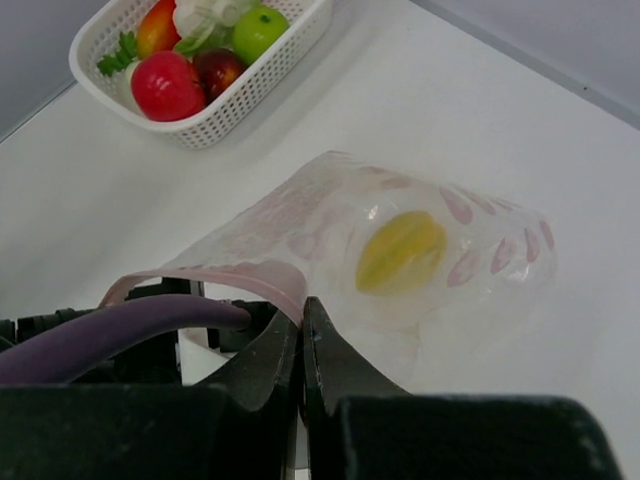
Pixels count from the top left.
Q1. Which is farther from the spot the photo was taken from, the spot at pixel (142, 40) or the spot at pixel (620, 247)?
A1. spot at pixel (142, 40)

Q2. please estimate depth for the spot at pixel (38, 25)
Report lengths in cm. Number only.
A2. 60.1

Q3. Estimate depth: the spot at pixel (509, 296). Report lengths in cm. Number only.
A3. 45.6

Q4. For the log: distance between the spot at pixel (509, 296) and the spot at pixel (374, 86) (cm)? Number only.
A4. 32.0

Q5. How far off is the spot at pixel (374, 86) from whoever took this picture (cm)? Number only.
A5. 57.7

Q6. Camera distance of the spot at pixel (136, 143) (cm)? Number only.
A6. 57.7

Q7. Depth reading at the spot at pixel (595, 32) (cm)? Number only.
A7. 49.4

